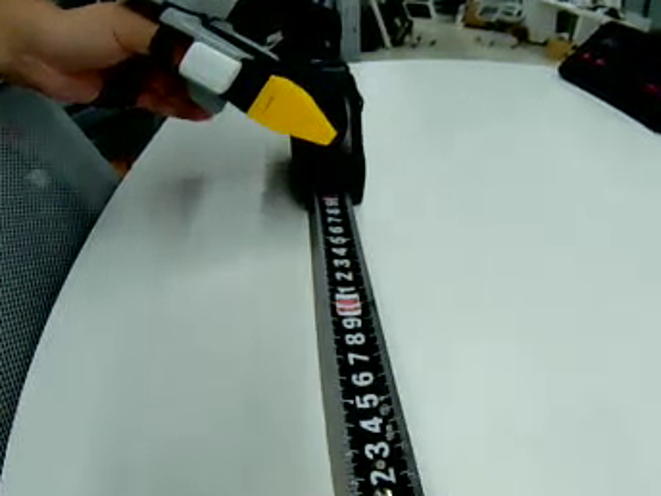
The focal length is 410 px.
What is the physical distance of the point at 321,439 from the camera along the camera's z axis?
0.142 meters

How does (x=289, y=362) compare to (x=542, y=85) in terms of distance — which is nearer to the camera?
(x=289, y=362)

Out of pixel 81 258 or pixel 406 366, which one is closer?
pixel 406 366

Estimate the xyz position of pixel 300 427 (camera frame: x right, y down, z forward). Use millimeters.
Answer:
(-13, 69, 147)

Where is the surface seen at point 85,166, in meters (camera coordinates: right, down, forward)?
(-0.237, -0.086, 0.336)

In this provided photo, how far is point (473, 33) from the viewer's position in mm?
3931

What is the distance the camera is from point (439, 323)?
0.179 metres

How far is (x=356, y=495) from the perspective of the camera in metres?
0.103

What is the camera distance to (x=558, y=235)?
0.720ft

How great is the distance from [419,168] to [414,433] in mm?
202

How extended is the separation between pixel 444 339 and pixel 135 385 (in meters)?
0.147

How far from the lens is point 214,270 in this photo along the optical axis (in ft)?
0.742

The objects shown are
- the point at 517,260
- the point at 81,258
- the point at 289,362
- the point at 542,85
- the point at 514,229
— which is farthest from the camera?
the point at 542,85

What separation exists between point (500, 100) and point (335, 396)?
1.287ft

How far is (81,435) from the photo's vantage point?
150 mm

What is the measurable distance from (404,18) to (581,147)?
412.6 centimetres

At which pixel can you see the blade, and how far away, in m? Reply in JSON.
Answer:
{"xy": [350, 348], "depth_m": 0.156}

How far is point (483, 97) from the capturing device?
41.8 cm
